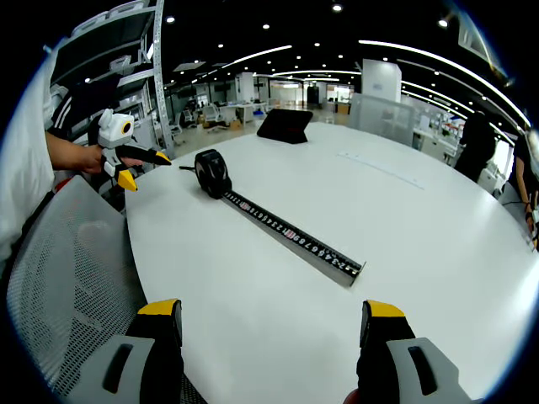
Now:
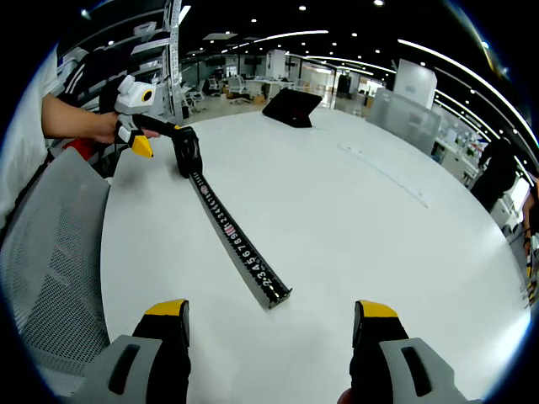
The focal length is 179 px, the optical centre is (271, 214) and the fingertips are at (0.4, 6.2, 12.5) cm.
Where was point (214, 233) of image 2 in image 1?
[274, 241]
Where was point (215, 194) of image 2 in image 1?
[260, 207]
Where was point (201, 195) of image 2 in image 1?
[244, 211]
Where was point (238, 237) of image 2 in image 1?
[302, 238]
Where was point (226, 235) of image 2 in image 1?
[289, 238]
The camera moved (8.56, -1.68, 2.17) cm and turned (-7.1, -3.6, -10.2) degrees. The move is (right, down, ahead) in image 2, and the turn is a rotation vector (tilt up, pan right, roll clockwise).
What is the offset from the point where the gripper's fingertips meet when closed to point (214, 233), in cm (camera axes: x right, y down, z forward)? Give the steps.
In image 1: (274, 241)
Lens distortion: small
Without the rotation = (274, 241) rotated by (7.1, 3.6, 10.2) degrees = (282, 220)
Shift in x = 282 - 214 = 68 px
Pixels from centre = 282 - 271 = 11 px
Depth = (focal length × move right - pixels from centre × move ahead) / shift = (179 × 8.56 - 11 × 2.17) / 68 = (1532.24 - 23.87) / 68 = 1508.37 / 68 = 22.2 cm
Right of the camera ≈ -7.4 cm
Down from the camera ≈ 2.5 cm
From the fingertips = (right, down, depth) - fingertips = (-7.4, 2.5, 22.2) - (0.4, 6.2, 12.5) = (-7.8, -3.7, 9.7) cm
If I closed now, would that point be between the fingertips? no
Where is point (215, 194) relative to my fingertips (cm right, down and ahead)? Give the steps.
In image 1: (260, 207)
Lens distortion: small
Without the rotation = (260, 207) rotated by (7.1, 3.6, 10.2) degrees = (275, 184)
Shift in x = 275 - 215 = 60 px
Pixels from centre = 275 - 271 = 4 px
Depth = (focal length × move right - pixels from centre × move ahead) / shift = (179 × 8.56 - 4 × 2.17) / 60 = (1532.24 - 8.68) / 60 = 1523.56 / 60 = 25.4 cm
Right of the camera ≈ -8.3 cm
Down from the camera ≈ -2.9 cm
From the fingertips = (right, down, depth) - fingertips = (-8.3, -2.9, 25.4) - (0.4, 6.2, 12.5) = (-8.7, -9.1, 12.9) cm
If I closed now, would that point be between the fingertips? no
